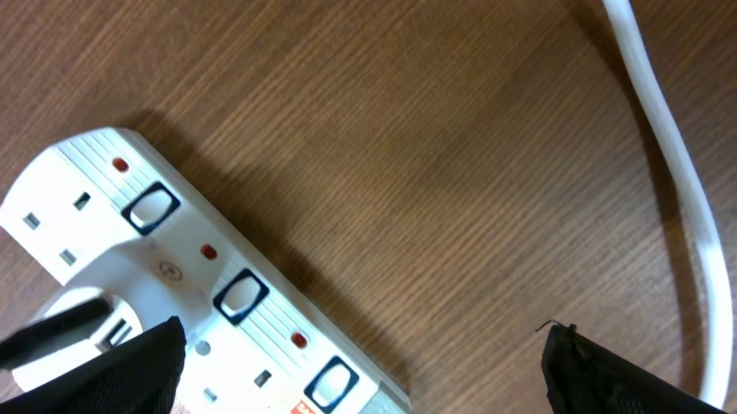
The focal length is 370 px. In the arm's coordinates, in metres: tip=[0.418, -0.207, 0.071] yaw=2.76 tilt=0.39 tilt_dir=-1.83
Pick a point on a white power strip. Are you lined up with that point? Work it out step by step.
White power strip: at (100, 196)
Spot straight below the gripper: (373, 272)
Gap right in the image ≈ -0.116 m
Gap up in the image ≈ 0.036 m
Image right, in the arm's axes = (cos(yaw), sin(yaw)) = (cos(2.76), sin(2.76)) = (-0.928, 0.372)
Image up, in the arm's axes = (-sin(yaw), cos(yaw)) = (-0.372, -0.928)
Move = gap right × image right + gap up × image up = -0.116 × (-0.928, 0.372) + 0.036 × (-0.372, -0.928) = (0.094, -0.077) m
Goal = tip + move = (0.418, -0.207) + (0.094, -0.077) = (0.512, -0.284) m
Distance to move = √(0.094² + (-0.077)²) = 0.122 m
Lined up (within 0.02 m)? 0.122 ≥ 0.02, so no
